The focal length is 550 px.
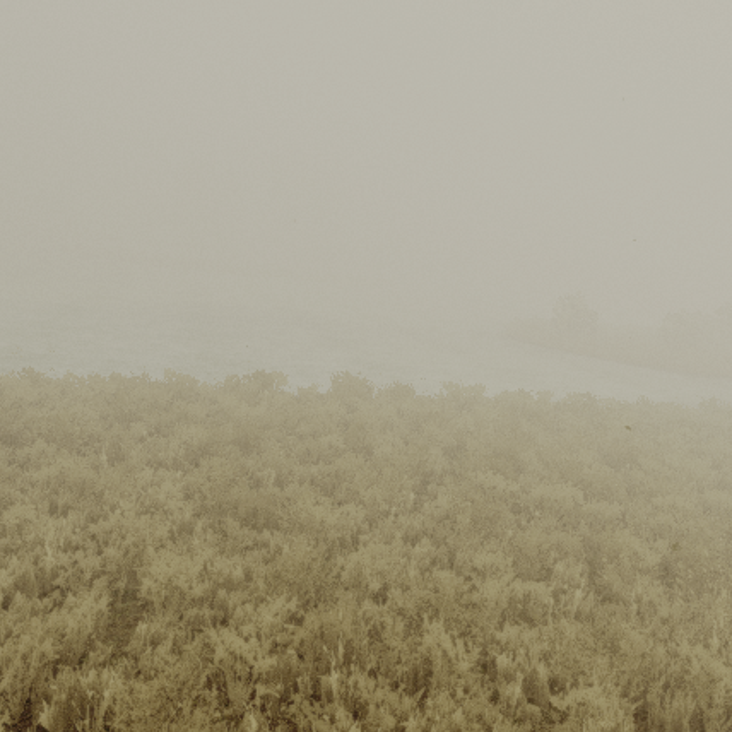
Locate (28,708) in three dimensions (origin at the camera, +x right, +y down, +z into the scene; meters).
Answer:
(-2.47, 2.50, 4.74)

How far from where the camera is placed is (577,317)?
102 feet

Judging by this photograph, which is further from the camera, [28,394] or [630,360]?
[630,360]

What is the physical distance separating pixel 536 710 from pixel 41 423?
767 centimetres

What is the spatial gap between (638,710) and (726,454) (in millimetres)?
8374

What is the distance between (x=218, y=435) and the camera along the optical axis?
9.31 meters

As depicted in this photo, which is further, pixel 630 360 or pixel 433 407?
pixel 630 360

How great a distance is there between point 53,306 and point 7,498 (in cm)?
2040

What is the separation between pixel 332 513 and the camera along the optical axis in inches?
281

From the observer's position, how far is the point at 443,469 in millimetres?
9501

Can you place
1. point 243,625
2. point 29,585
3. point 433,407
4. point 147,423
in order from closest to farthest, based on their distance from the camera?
point 243,625 → point 29,585 → point 147,423 → point 433,407

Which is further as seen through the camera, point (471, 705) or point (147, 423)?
point (147, 423)

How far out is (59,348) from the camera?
17410 mm

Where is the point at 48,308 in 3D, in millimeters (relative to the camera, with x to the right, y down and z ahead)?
(-13129, -2594, 24409)

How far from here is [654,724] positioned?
457cm

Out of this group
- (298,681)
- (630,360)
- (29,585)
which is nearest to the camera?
(298,681)

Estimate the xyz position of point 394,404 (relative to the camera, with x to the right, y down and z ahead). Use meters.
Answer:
(0.69, 0.80, 12.43)

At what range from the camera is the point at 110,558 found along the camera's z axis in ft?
19.7

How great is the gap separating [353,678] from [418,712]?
0.55m

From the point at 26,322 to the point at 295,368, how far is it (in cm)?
1044
